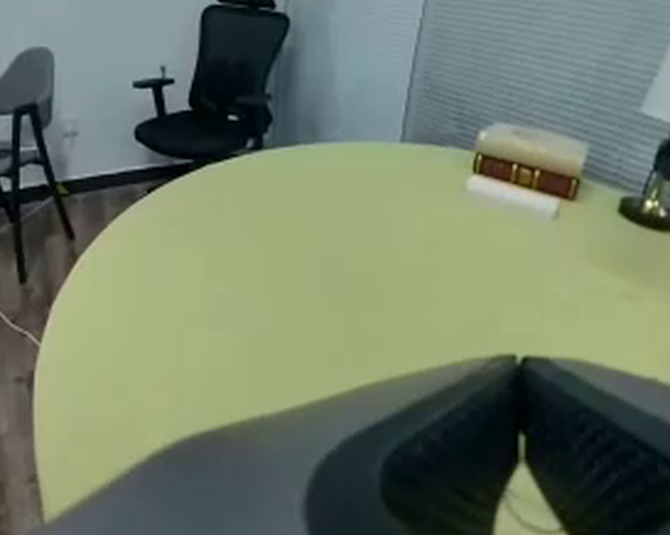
Does the point at (246, 227) appear deeper in the image than the point at (195, 116)?

No

Locate a black office chair and estimate the distance from the camera (inches).

(217, 74), 74.8 in

How far away from the viewer does the point at (587, 96) sit (inches)?

29.2

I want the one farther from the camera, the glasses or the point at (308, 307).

Can't see any glasses

